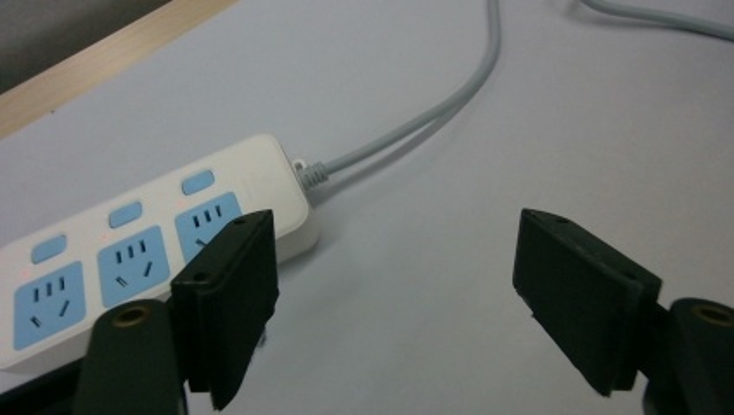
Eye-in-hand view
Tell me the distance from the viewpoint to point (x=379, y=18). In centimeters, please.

31.2 centimeters, roughly.

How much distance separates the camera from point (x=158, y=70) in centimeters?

30.9 centimeters or so.

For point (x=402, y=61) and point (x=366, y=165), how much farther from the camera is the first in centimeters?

The gap is 4.3 centimeters.

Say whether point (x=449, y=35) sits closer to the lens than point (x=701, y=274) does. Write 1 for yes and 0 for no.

0

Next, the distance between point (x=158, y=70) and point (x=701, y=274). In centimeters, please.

Close to 39.2 centimeters.

